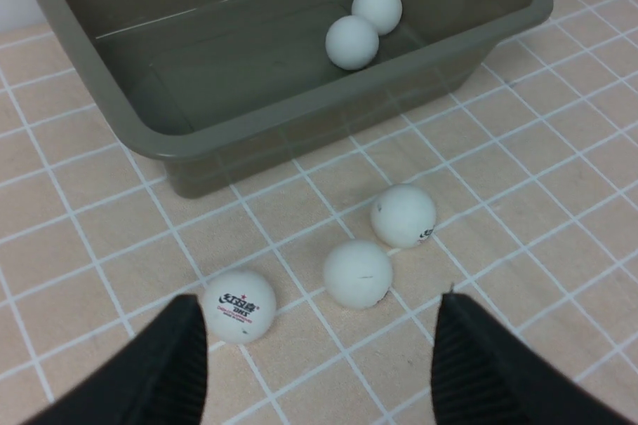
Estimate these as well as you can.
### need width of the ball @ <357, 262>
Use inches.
1.5 inches

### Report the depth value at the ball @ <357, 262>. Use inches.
13.4 inches

